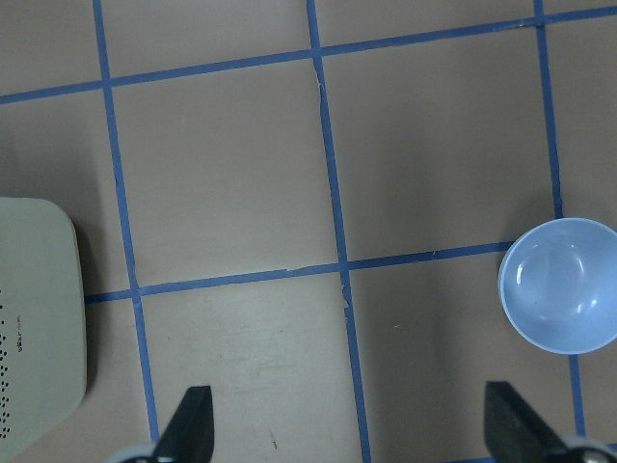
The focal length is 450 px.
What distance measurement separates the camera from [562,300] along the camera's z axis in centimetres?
47.9

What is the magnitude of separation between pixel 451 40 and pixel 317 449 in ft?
1.553

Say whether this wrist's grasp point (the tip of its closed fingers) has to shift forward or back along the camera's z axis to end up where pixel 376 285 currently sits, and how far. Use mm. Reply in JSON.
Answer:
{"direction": "forward", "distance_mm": 333}

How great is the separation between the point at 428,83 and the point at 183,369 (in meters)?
0.417

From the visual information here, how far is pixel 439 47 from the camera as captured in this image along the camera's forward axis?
18.93 inches

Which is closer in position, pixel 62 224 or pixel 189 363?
pixel 62 224

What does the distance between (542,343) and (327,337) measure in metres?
0.218

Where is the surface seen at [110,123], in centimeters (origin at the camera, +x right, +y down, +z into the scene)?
(-22.4, -12.2, 50.0)

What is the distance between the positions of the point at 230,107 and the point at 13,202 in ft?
0.766

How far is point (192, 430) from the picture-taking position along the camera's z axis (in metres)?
0.121

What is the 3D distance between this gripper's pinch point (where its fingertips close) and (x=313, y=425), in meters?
0.377

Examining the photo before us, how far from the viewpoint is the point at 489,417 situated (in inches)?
5.59

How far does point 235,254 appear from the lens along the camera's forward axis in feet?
1.637

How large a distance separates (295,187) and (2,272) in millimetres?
283

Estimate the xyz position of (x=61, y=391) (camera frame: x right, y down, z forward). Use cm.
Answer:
(-25.0, 15.8, 44.7)

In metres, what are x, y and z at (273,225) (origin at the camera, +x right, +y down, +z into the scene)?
(-0.042, -0.009, 0.496)

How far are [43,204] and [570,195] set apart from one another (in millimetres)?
558

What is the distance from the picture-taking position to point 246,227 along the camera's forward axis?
19.58 inches

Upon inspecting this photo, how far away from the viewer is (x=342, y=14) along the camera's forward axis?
0.484 metres

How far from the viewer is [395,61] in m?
0.484

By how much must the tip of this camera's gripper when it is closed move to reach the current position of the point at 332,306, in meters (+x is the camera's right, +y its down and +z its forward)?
(0.011, 0.023, 0.336)

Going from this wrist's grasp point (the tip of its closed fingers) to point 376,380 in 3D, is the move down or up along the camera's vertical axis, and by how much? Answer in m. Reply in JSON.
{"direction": "down", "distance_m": 0.106}

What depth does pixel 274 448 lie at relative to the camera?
50.5 centimetres
